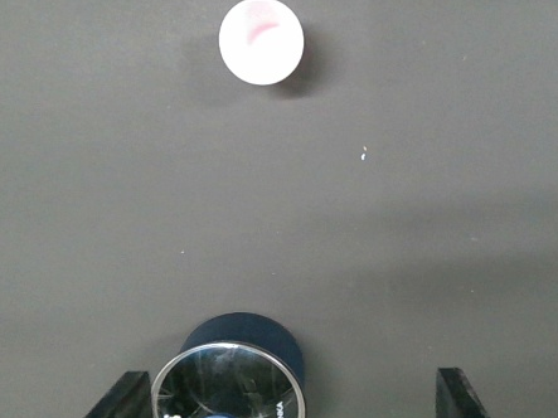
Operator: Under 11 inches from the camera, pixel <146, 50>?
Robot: no
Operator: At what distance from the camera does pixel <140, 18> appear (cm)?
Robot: The depth is 53.1 centimeters.
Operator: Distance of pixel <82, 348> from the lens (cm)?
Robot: The camera is 62.9 centimeters from pixel <82, 348>.
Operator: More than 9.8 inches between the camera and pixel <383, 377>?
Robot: yes
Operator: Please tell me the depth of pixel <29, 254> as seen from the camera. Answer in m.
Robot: 0.606 meters.
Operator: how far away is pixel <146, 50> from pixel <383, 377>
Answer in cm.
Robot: The distance is about 47.2 centimeters.
